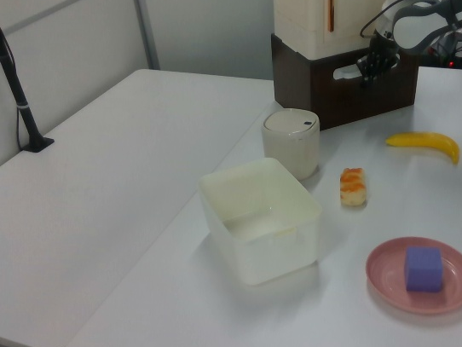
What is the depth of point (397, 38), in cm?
111.8
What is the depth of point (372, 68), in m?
1.361
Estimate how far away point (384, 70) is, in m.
1.386
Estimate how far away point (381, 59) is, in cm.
134.1
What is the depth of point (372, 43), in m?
1.298
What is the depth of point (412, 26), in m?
1.081
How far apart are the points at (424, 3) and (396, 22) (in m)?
0.070
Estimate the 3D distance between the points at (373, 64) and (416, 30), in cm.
27.0
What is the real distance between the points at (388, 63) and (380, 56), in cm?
5.6
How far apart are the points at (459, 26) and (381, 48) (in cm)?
27.5
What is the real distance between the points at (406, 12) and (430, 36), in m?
0.075
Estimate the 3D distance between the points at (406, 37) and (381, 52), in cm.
19.3
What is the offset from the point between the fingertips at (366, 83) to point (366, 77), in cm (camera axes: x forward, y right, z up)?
-2.7, -0.7, 1.0
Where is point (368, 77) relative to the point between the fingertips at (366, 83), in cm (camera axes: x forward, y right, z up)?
-3.1, -0.1, 0.9
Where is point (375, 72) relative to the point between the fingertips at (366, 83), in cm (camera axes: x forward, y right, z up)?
-4.1, 1.5, 1.8
